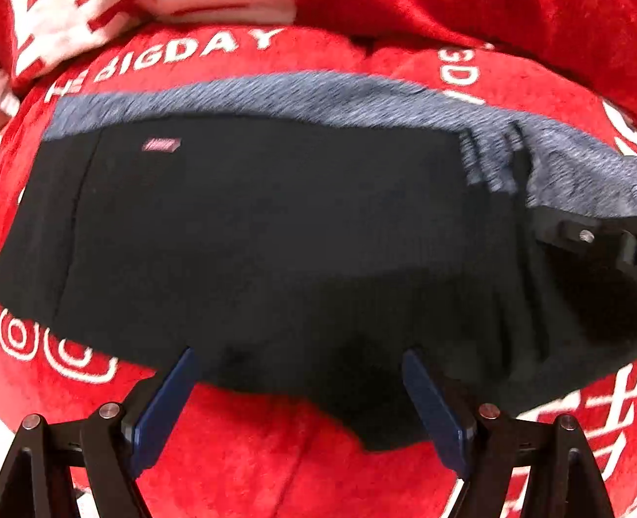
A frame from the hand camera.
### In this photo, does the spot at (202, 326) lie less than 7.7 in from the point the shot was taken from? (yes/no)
Yes.

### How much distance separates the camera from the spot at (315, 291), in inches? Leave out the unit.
5.7

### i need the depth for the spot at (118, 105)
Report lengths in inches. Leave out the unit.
6.1

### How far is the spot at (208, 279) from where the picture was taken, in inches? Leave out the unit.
5.7

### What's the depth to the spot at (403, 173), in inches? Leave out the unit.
6.1

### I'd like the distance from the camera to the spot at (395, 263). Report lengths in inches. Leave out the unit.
5.8

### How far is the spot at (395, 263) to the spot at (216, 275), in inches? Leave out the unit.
3.5

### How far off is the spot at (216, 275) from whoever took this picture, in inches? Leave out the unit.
5.7

